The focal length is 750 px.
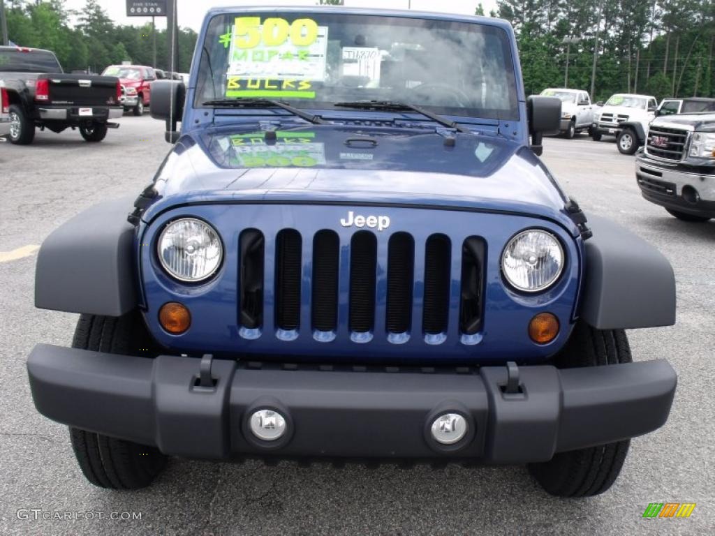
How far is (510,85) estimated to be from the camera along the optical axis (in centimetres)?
367

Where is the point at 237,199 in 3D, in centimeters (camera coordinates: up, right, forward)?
(20, -35, 220)

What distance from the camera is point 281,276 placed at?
7.33ft

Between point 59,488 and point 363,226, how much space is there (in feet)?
5.21

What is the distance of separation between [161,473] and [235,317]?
102 cm

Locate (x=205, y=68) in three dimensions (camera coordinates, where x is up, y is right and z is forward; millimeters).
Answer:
(976, -741, 3646)

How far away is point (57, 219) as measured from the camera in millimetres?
7734

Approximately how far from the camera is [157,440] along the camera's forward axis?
83.4 inches

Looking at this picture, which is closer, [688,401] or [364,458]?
[364,458]

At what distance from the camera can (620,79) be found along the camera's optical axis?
71188mm

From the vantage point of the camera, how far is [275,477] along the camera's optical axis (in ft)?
9.52

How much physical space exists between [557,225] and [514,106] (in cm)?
152

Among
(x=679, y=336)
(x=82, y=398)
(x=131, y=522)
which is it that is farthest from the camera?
(x=679, y=336)

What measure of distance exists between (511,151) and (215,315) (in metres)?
1.52

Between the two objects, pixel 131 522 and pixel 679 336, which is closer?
pixel 131 522

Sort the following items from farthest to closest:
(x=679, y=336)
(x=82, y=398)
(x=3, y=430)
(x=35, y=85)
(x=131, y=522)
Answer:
(x=35, y=85) → (x=679, y=336) → (x=3, y=430) → (x=131, y=522) → (x=82, y=398)

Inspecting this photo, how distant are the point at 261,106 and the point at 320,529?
1885mm

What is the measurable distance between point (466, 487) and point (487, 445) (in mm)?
835

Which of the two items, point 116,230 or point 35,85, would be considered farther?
point 35,85

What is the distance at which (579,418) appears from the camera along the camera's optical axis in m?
2.14

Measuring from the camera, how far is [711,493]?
2887 mm

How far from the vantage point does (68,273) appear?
86.9 inches

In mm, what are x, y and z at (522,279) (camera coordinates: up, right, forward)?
(-34, 494, 2234)
